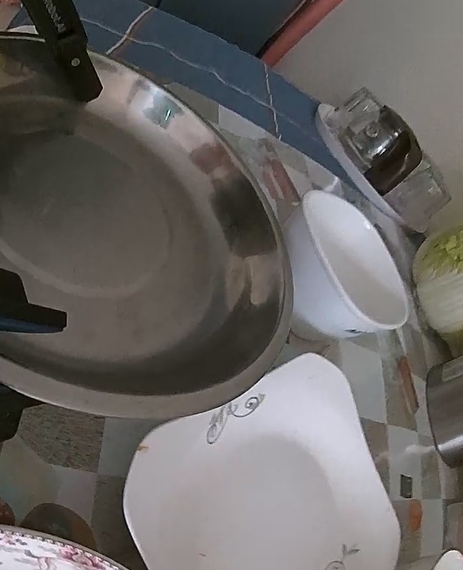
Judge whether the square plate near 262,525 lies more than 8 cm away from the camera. Yes.
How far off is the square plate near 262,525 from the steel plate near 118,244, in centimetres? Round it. 17
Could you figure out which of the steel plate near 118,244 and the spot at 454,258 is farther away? spot at 454,258
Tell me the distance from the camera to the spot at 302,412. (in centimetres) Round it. 22
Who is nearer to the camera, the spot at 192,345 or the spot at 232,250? spot at 192,345
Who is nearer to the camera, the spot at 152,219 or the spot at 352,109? spot at 152,219
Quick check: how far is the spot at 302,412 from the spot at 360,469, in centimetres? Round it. 6
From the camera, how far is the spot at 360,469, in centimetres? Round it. 22
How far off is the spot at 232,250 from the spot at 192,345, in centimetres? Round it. 7
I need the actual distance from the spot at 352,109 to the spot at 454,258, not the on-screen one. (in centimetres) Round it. 35
